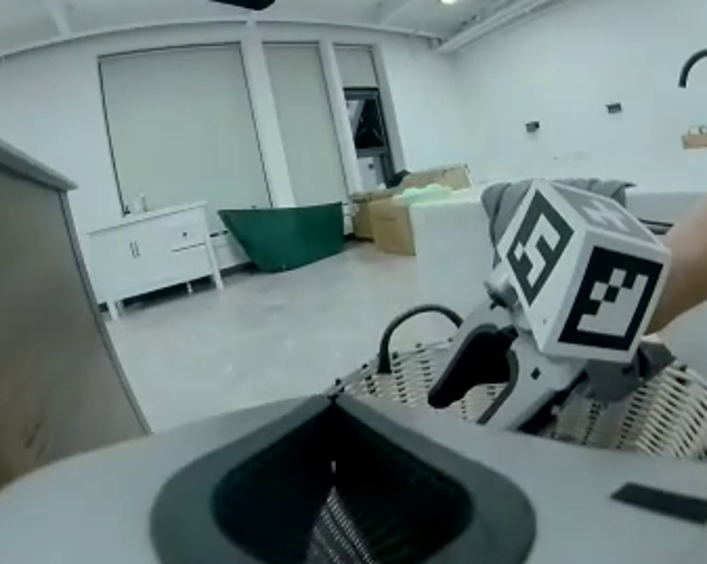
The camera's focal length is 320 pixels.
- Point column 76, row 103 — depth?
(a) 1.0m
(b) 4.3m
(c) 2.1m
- (c)
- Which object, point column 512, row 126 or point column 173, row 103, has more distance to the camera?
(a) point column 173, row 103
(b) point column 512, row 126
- (b)
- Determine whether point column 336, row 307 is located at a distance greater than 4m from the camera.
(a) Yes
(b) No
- (b)
